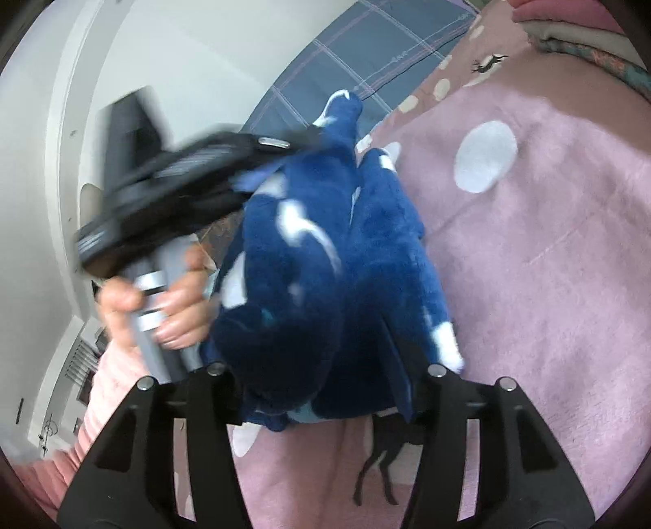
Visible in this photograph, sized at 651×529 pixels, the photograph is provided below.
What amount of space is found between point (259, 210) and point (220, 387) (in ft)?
0.304

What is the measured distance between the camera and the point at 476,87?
0.212m

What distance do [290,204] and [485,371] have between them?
5.51 inches

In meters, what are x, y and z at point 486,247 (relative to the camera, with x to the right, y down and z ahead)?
(0.101, -0.007, 0.133)

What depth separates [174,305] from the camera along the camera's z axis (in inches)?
5.24

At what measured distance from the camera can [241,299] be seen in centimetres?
11.7

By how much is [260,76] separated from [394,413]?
1462mm

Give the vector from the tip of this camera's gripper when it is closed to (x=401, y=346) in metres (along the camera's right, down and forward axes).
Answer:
(0.028, -0.003, -0.039)

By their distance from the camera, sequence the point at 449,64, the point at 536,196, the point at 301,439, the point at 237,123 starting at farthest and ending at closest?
the point at 237,123, the point at 449,64, the point at 301,439, the point at 536,196

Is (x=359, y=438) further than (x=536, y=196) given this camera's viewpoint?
Yes

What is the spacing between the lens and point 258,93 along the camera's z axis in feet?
3.635

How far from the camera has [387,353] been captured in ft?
0.305

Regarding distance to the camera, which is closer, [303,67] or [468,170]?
[468,170]

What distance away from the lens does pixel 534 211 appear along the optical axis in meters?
0.107

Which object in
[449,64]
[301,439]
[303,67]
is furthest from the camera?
[303,67]

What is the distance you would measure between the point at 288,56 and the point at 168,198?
1328mm

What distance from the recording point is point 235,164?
115 mm

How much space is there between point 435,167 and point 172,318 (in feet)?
0.848

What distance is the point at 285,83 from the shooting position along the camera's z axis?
3.100 feet

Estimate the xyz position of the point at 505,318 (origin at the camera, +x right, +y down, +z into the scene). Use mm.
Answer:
(94, 31, 103)

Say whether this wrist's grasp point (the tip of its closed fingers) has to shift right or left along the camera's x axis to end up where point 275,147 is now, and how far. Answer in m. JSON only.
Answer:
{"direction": "left", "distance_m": 0.028}

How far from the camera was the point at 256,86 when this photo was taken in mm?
1082

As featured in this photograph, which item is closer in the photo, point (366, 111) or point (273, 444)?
point (273, 444)

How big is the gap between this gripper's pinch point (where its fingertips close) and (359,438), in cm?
8.6

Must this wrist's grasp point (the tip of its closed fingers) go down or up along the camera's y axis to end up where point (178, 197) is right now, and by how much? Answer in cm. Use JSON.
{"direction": "up", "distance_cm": 6.9}

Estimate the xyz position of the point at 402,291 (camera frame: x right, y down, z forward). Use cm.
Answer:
(3.8, 1.6, 11.9)

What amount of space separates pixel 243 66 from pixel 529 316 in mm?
1508
